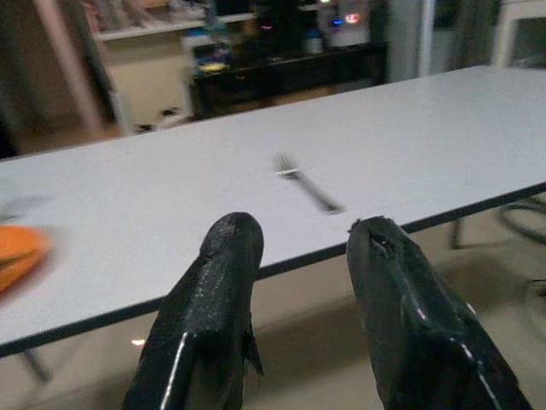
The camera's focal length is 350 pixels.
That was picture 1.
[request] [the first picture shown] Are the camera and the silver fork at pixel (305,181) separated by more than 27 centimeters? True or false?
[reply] true
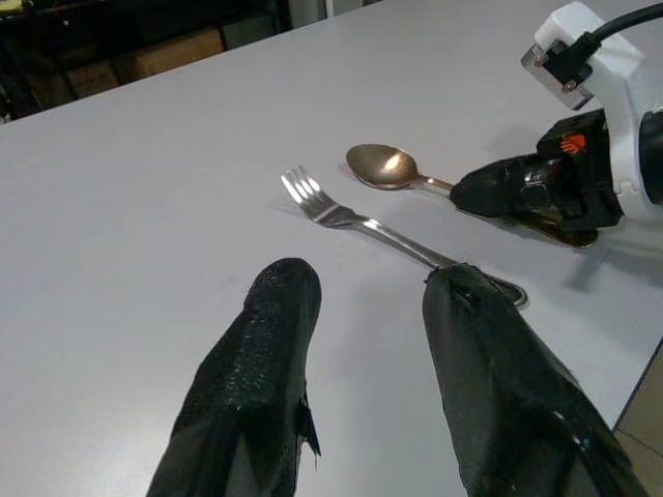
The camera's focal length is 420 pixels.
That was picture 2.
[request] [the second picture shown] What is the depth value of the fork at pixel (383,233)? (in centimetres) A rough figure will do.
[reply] 28 centimeters
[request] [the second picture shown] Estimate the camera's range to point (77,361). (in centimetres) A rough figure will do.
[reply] 23 centimeters
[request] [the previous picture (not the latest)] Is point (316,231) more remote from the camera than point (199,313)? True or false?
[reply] true
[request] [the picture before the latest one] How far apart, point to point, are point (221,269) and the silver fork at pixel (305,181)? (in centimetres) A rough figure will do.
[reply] 40 centimeters
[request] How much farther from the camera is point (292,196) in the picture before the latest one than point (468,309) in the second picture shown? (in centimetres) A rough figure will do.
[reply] 35 centimeters
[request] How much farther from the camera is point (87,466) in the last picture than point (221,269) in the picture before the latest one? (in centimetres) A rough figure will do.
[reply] 12 centimeters
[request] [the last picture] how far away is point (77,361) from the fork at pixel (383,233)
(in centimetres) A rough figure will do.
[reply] 19 centimeters
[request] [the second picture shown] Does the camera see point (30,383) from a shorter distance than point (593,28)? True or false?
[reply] false
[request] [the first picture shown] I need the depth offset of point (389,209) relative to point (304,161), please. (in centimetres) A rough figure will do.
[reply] -14 centimeters
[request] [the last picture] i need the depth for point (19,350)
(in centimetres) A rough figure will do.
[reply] 24 centimeters
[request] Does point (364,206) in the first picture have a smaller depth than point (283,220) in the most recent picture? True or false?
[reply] false
